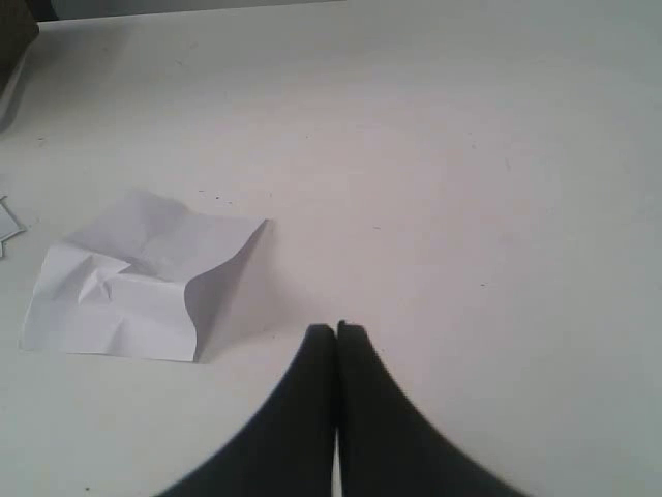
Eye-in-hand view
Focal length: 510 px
Tell me if the spot at pixel <500, 118> is nearer to the camera than 1000 mm. True or false?
=> True
Report the depth value at the spot at pixel <428, 20>. Give it in mm. No need to be exact. Just the number.
=> 602
How far away from the viewer does the spot at pixel <34, 153> sit? Give it in mm. No need to be exact. Just the number.
=> 437
